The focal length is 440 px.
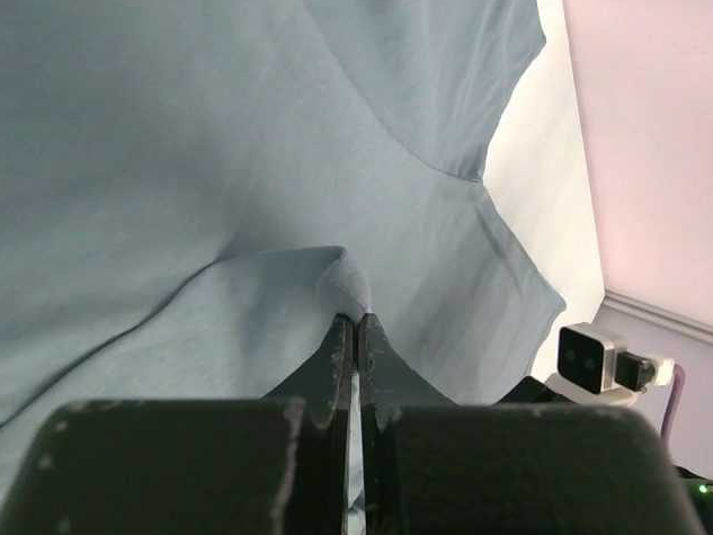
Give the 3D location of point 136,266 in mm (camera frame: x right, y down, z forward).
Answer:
(-71, 0, 143)

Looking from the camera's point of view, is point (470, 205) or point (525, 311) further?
point (525, 311)

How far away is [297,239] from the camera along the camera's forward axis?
0.638 ft

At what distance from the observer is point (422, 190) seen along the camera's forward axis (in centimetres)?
24.9

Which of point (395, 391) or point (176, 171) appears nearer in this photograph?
point (395, 391)

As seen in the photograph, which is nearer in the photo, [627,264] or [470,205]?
[470,205]

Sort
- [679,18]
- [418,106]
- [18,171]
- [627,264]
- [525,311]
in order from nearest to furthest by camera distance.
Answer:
[18,171] → [418,106] → [679,18] → [525,311] → [627,264]

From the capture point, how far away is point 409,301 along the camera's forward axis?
0.927 ft

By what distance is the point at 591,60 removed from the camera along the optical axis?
36.1 centimetres

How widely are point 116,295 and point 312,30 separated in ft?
0.373

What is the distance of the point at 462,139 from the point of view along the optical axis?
0.854 ft

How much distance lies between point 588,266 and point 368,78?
2.055 feet

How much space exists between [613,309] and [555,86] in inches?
27.83

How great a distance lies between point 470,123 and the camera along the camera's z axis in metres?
0.262

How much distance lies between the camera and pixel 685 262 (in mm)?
610

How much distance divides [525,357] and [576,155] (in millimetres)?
262

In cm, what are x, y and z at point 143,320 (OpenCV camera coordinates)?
(-7.4, 1.8, 15.3)

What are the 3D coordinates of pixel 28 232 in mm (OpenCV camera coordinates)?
(-88, -9, 118)

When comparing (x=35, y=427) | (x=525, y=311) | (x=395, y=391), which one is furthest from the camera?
(x=525, y=311)

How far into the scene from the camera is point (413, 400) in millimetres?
78

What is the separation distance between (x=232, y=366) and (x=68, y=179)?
10.1 cm

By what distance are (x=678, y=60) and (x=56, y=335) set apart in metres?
0.417

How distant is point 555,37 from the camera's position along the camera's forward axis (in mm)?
316
